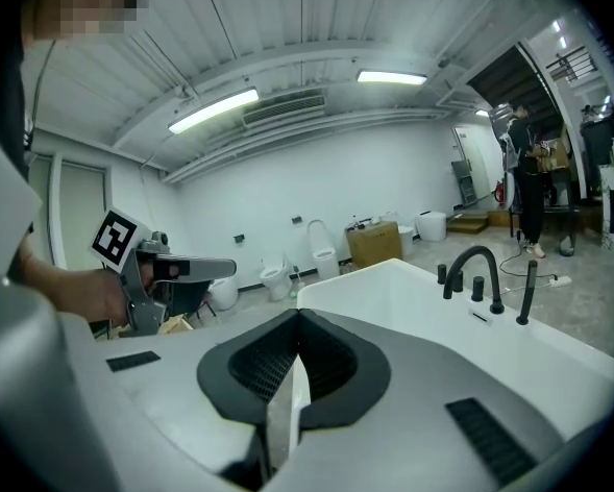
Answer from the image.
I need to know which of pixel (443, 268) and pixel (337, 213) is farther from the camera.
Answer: Pixel (337, 213).
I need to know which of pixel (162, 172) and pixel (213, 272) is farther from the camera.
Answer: Pixel (162, 172).
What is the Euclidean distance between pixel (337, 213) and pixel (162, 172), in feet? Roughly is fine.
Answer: Roughly 11 ft.
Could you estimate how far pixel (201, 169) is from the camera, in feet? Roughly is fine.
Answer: Roughly 8 ft.
